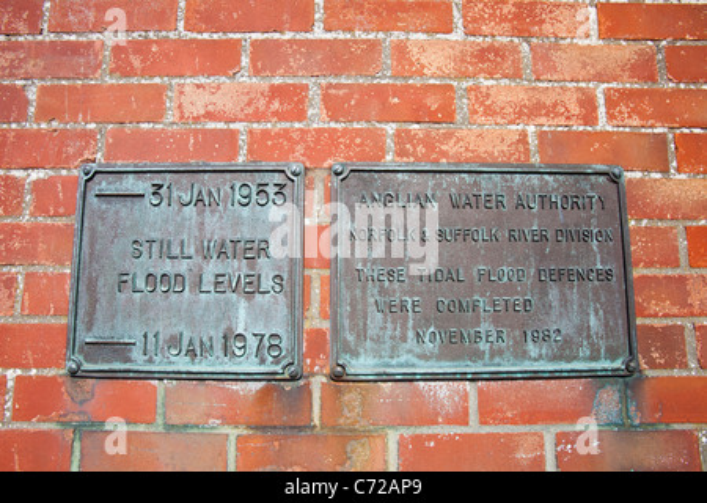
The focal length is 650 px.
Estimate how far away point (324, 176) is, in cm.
99.7
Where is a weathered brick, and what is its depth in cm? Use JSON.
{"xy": [239, 404], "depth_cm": 95.6}
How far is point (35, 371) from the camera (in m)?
0.968
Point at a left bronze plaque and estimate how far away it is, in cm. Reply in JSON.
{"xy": [187, 274], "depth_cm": 97.4}
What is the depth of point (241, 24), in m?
1.031
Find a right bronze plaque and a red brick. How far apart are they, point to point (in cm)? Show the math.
Right bronze plaque: pixel (479, 274), depth ≈ 97.9 cm
Red brick: pixel (395, 404), depth ≈ 95.8 cm
Difference in the image plane ≈ 23.2 cm
Depth difference = 97.9 - 95.8 = 2.1 cm
Distance = √(difference in the image plane² + depth difference²) = √(23.2² + 2.1²) = 23.3 cm
